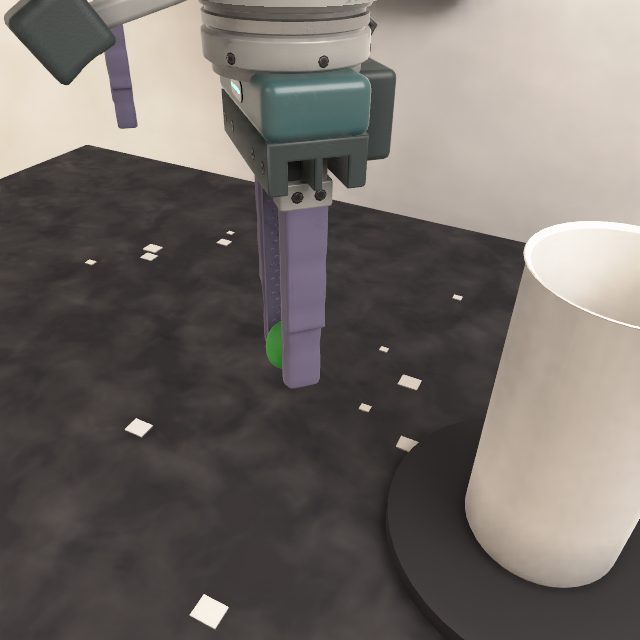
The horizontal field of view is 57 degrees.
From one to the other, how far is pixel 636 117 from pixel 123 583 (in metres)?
0.82

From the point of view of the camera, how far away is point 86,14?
18.3 centimetres

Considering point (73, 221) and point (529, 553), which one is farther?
point (73, 221)

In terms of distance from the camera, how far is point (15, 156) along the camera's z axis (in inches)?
54.66

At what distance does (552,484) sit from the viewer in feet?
0.94

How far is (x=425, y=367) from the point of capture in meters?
0.51

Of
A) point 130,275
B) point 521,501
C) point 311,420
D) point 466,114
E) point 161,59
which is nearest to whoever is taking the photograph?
point 521,501

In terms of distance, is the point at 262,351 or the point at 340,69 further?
the point at 262,351

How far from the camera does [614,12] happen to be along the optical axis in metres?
0.74

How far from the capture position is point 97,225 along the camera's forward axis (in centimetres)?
71.7

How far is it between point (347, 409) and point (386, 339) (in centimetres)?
10.1

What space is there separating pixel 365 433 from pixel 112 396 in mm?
205

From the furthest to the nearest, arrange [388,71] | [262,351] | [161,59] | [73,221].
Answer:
[161,59]
[73,221]
[262,351]
[388,71]

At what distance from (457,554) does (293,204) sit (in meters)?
0.24

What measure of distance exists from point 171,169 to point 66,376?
467mm

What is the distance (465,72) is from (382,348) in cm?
52.6

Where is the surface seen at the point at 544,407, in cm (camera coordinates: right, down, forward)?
(10.4, 4.0, 27.2)

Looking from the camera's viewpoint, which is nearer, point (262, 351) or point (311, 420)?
point (311, 420)

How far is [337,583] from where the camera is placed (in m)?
0.35

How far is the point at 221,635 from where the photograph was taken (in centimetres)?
32.1

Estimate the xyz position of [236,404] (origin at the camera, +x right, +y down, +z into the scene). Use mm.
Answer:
(-67, 67, 469)

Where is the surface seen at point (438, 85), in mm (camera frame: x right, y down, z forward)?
(178, -351, 880)

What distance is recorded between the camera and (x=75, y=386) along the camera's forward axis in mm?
481
